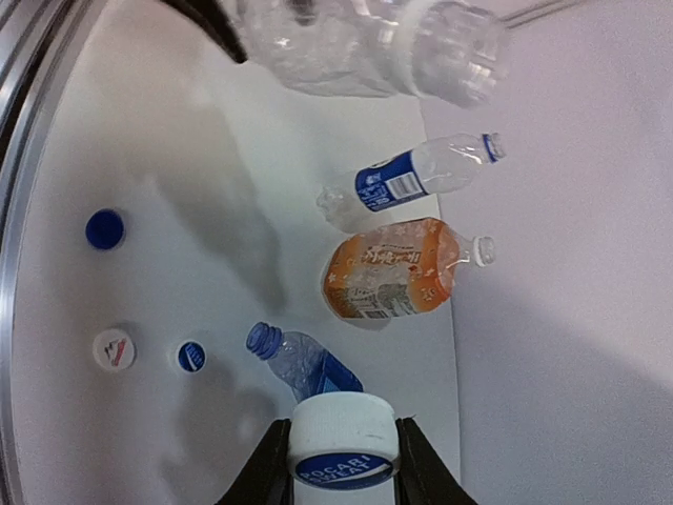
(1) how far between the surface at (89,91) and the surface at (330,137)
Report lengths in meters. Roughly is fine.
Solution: 0.33 m
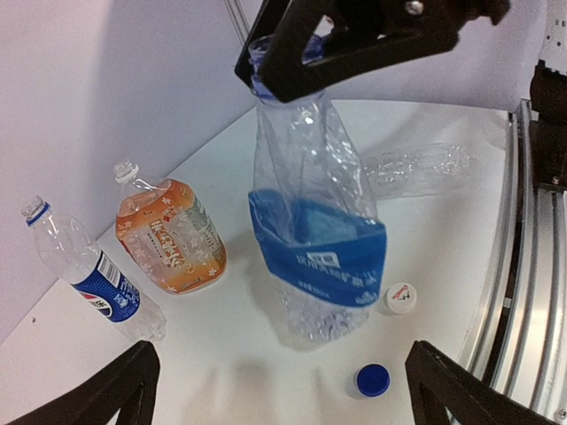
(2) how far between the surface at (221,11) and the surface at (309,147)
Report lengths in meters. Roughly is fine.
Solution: 0.83 m
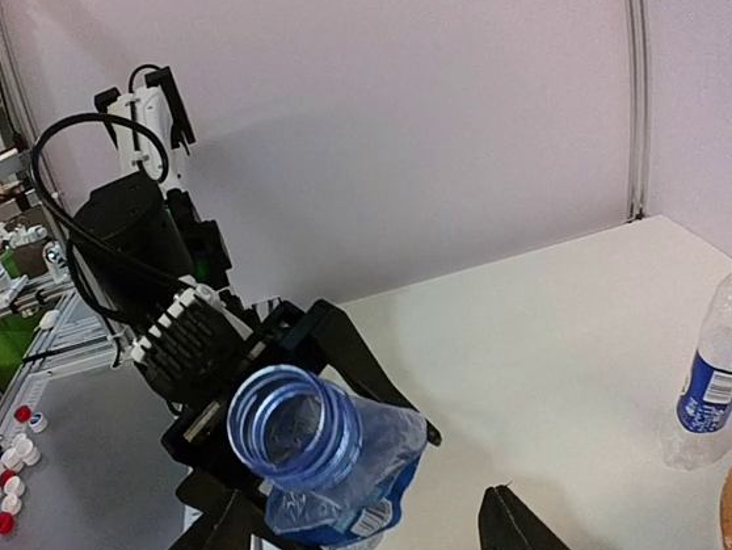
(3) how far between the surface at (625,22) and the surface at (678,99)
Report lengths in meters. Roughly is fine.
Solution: 0.17 m
